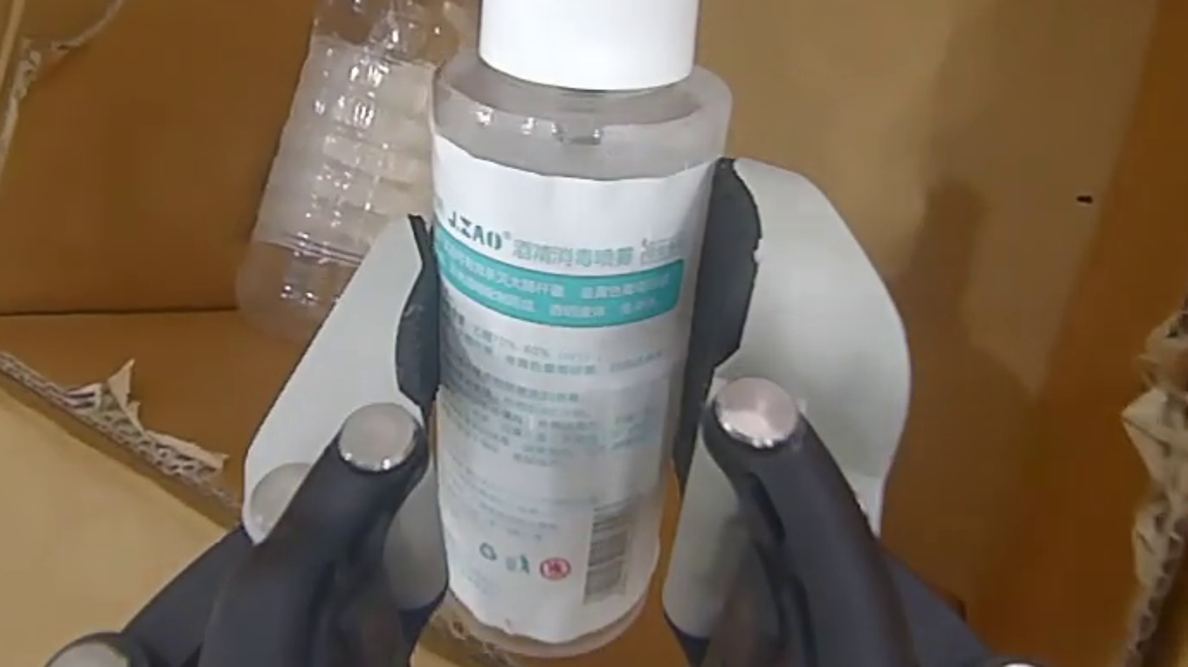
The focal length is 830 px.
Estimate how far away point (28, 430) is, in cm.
20.9
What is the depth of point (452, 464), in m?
0.125
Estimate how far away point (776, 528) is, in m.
0.077
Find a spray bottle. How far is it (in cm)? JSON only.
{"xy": [580, 131], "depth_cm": 10.0}
